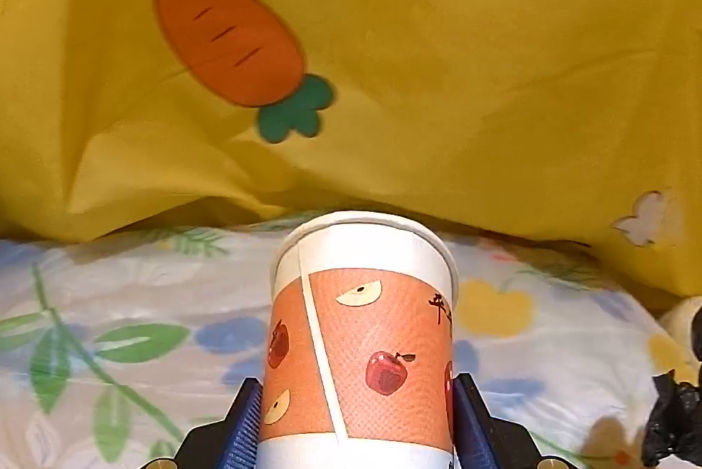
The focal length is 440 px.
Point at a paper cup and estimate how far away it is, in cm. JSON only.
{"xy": [357, 449], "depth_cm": 8.8}
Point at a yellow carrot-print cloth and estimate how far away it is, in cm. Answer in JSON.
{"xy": [658, 45], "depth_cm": 20.4}
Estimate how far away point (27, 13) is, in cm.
15.4
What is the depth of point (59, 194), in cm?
22.7
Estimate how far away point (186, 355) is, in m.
0.24
